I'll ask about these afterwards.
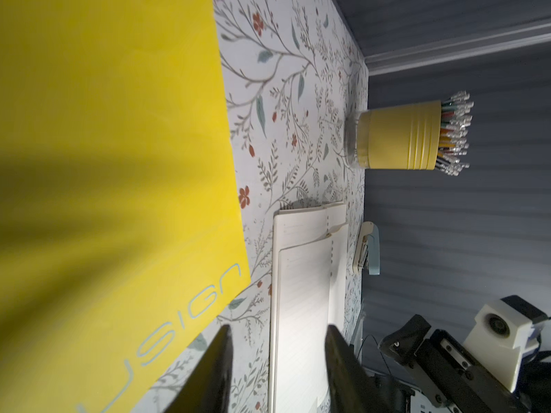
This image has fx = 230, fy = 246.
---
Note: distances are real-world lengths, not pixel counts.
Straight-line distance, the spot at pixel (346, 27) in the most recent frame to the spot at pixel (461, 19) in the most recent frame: 11.1 inches.
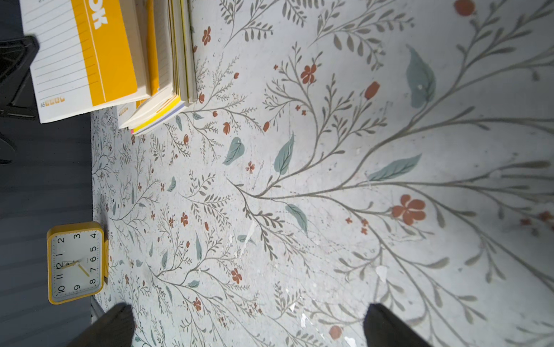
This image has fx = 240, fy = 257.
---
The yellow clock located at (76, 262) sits 18.2 inches from the camera.
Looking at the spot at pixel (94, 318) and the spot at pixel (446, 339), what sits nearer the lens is the spot at pixel (446, 339).
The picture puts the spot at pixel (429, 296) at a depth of 5.5 inches.
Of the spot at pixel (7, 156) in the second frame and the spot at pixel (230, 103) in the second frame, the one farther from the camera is the spot at pixel (7, 156) in the second frame.
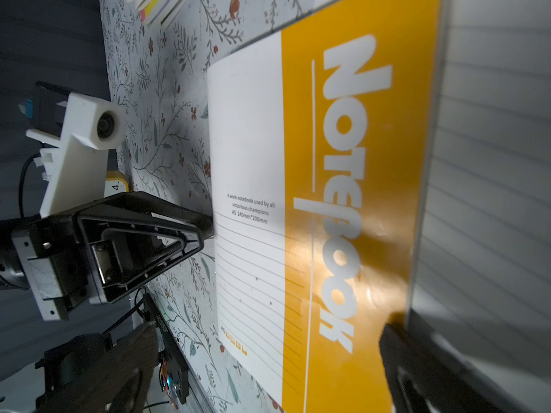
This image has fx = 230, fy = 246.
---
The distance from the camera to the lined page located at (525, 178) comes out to 2.6 inches.
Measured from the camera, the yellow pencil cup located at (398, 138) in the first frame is 16.1 inches away.
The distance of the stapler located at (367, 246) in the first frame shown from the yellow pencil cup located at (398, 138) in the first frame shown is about 12.9 inches.
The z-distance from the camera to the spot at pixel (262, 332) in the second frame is 8.5 inches.
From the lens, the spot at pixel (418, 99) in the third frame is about 3.1 inches away.
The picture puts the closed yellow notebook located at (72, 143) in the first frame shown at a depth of 3.2 inches.
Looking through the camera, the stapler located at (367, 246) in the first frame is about 25.6 inches away.
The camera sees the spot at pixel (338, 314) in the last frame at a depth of 4.7 inches.
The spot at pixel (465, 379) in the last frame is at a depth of 3.3 inches.
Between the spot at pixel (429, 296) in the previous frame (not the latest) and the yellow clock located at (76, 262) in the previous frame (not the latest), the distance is 24.1 inches.
